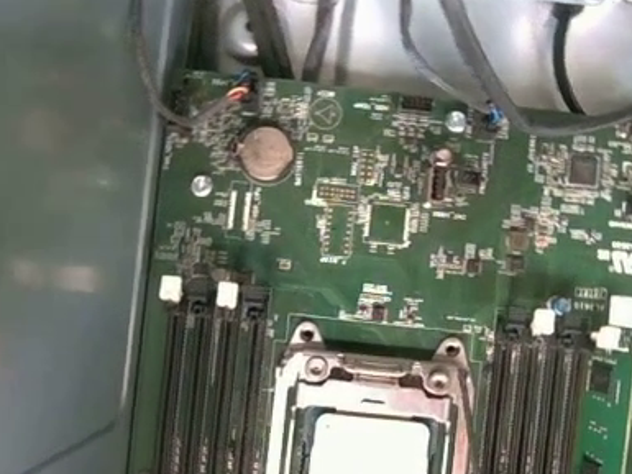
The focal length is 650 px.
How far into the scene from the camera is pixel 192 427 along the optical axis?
24.4cm

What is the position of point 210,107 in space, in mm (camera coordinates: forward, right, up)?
(240, -37, 46)

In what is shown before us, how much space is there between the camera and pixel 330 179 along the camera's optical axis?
9.96 inches

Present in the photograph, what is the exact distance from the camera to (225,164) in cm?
25.5

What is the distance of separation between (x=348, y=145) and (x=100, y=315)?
11.0 centimetres

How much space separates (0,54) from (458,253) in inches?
6.54

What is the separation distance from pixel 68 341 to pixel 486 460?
0.155 metres

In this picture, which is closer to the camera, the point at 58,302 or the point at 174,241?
the point at 58,302

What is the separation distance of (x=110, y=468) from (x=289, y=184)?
123 mm

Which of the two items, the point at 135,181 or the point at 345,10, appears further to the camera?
the point at 345,10

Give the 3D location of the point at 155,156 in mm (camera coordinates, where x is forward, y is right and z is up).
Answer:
(253, -60, 30)

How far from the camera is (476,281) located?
248 mm

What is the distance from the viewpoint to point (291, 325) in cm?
24.9

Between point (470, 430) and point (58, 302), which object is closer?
point (58, 302)

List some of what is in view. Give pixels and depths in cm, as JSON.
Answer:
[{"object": "motherboard", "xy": [380, 177], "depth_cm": 25.3}, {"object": "cpu cover", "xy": [373, 373], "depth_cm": 24.0}]

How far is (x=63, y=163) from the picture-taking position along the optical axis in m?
0.180

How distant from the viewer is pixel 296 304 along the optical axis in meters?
0.250

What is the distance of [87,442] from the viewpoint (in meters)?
0.211
